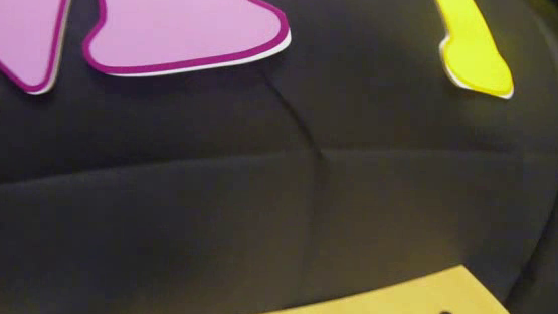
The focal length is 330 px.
**From the camera, how far is the surface at (301, 59)?
A: 2.9in
B: 10.7in
C: 5.6in
D: 1.5in**
B

**Estimate, in the real 3D scene, the distance from the surface at (102, 304) to the surface at (379, 291).
A: 14.3in
B: 3.1in
C: 30.8in
D: 6.7in**
A

**Would you say the surface at (107, 259) or the surface at (130, 63) is farther from the camera?
A: the surface at (130, 63)
B: the surface at (107, 259)**
B

**Between the surface at (301, 59) and the surface at (240, 225), what's the distance?
A: 1.1in
B: 3.8in
C: 2.0in
D: 7.3in**
D

**Roughly how far is the surface at (343, 171) from the surface at (107, 259) in the actual scene?
A: 21.2in
B: 14.7in
C: 7.1in
D: 10.2in**
D

**the depth at the surface at (240, 225)?
A: 12.0in
B: 7.3in**
A

**Under 10in from the camera, the surface at (379, 291)?
A: Yes
B: No**
B

**Where along the depth axis is the surface at (102, 304), counting from the camera?
A: 19.9in
B: 11.5in**
B

